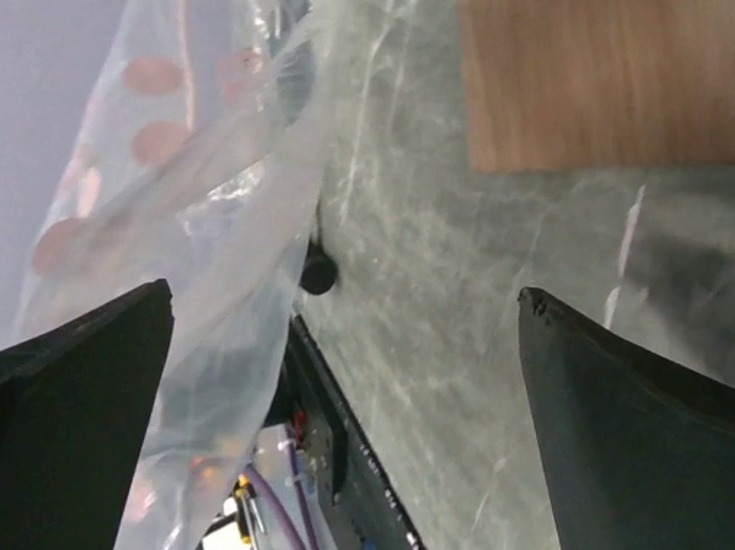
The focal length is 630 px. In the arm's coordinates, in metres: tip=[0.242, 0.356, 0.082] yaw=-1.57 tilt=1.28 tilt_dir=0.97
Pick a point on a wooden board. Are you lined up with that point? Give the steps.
Wooden board: at (715, 18)
Going straight down, the gripper lands at: (576, 264)
Offset right in the image ≈ 0.045 m
Offset up in the image ≈ 0.063 m
Image right, in the arm's axes = (cos(yaw), sin(yaw)) = (cos(-1.57), sin(-1.57)) = (0.001, -1.000)
Image up, in the arm's axes = (-sin(yaw), cos(yaw)) = (1.000, 0.001)
Move = offset right * image right + offset up * image up = 0.045 * (0.001, -1.000) + 0.063 * (1.000, 0.001) = (0.063, -0.045) m
Target = tip + move = (0.242, 0.356) + (0.063, -0.045) = (0.305, 0.311) m
Length of the move = sqrt(0.063^2 + (-0.045)^2) = 0.077 m
Lined up (within 0.02 m)? 0.077 >= 0.02, so no
